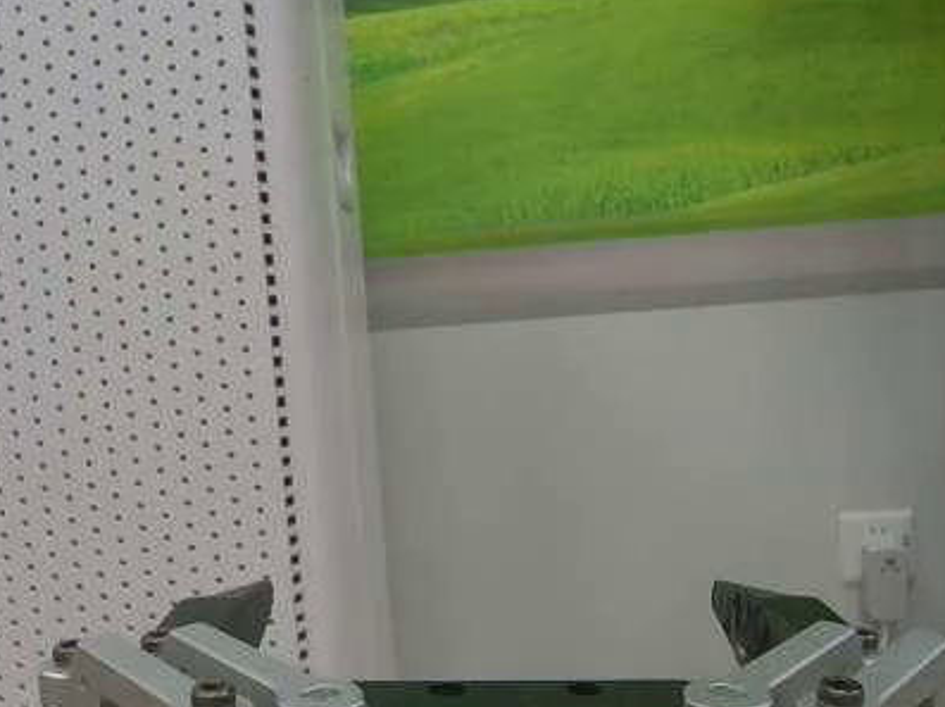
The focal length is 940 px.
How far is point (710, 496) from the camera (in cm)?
109.7
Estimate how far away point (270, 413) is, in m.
0.64
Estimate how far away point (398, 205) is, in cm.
108.4
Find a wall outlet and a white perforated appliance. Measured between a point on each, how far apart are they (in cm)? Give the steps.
Wall outlet: at (874, 532), depth ≈ 108.1 cm
White perforated appliance: at (27, 358), depth ≈ 64.2 cm
Gap across the image ≈ 80.4 cm
Depth gap = 108.1 - 64.2 = 43.9 cm
Total distance = √(gap across the image² + depth gap²) = √(80.4² + 43.9²) = 91.6 cm
